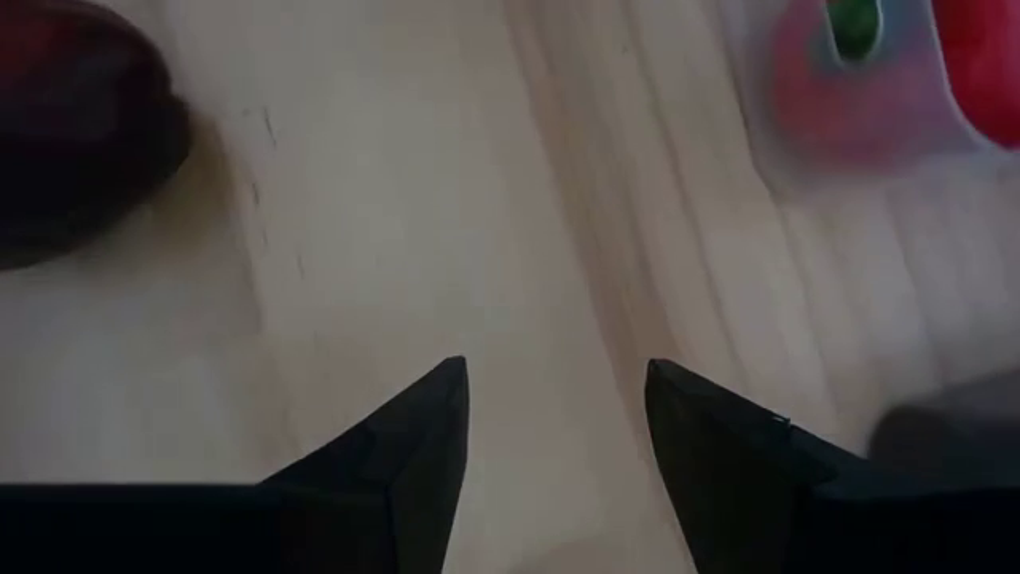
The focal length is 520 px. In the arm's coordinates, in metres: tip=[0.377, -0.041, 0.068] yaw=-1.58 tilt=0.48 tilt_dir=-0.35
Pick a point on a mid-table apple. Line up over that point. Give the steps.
Mid-table apple: at (64, 128)
Where the gripper would land: (507, 362)
Gap right in the picture ~ -0.114 m
Gap up in the picture ~ 0.057 m
Picture right, in the arm's axes = (cos(yaw), sin(yaw)) = (cos(-1.58), sin(-1.58)) = (-0.009, -1.000)
Picture up, in the arm's axes = (-sin(yaw), cos(yaw)) = (1.000, -0.009)
Move = gap right * picture right + gap up * picture up = -0.114 * (-0.009, -1.000) + 0.057 * (1.000, -0.009) = (0.058, 0.113) m
Target = tip + move = (0.377, -0.041) + (0.058, 0.113) = (0.435, 0.072) m
Length of the move = sqrt(0.058**2 + 0.113**2) = 0.127 m
Lined up before the move (within 0.02 m)? 0.127 >= 0.02, so no
